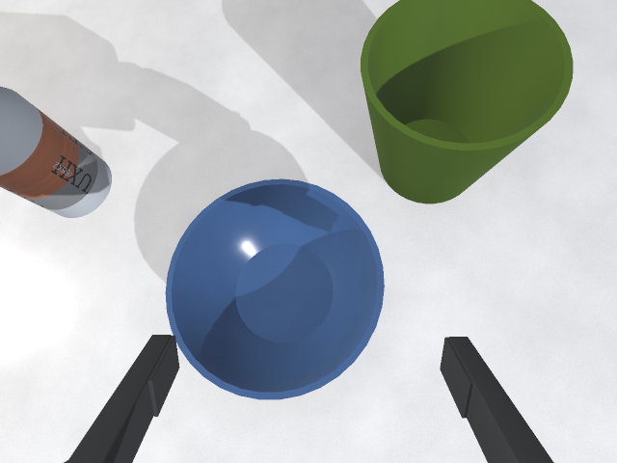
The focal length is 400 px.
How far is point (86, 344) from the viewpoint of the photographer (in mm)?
225

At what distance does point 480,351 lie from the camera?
0.658 ft

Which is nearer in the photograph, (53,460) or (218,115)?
(53,460)

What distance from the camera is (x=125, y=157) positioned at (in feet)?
0.856

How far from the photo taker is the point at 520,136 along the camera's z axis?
14.4 cm

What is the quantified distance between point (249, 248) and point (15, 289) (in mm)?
148

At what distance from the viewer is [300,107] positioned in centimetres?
25.7

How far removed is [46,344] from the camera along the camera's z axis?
8.97 inches

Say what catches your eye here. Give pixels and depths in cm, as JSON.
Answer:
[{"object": "cup", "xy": [459, 89], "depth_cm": 21.4}, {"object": "bottle", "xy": [47, 161], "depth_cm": 20.5}, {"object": "bowl", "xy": [275, 289], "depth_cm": 21.8}]

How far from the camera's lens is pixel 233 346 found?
0.202 metres

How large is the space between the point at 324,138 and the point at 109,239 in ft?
0.483

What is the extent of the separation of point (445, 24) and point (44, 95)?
27.4 centimetres

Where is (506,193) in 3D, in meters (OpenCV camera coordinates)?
(0.112, -0.022, 0.224)

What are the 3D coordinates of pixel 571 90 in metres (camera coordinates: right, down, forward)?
(0.159, -0.085, 0.239)

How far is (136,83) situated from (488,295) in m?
0.266

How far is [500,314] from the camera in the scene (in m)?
0.205

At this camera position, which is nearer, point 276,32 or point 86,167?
point 86,167
